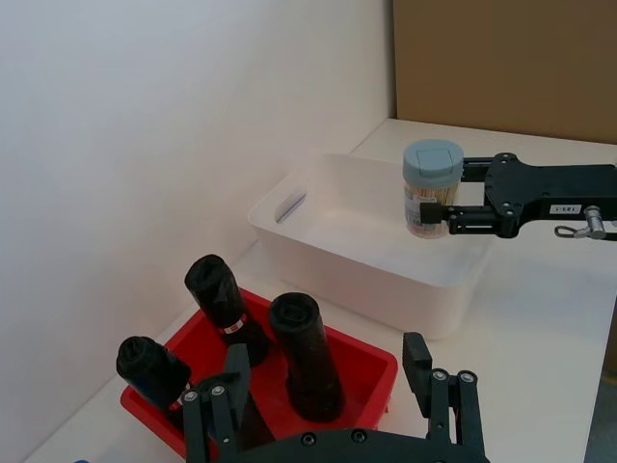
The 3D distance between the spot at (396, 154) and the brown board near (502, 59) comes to 265 millimeters.
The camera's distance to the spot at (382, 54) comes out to 845 millimeters.
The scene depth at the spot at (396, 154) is 801 millimeters.
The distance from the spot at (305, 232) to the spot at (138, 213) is 264 millimeters.
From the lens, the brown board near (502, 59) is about 725 millimeters away.
